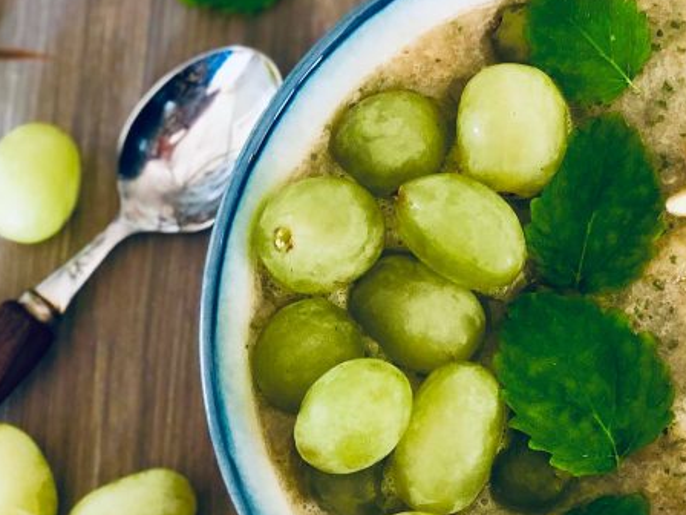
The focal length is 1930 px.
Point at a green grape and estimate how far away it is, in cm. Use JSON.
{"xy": [450, 440], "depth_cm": 31.6}
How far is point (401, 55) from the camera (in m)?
0.339
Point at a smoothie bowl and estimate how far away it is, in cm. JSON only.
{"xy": [633, 301], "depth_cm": 33.8}
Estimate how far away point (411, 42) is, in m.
0.338
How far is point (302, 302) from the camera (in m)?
0.327
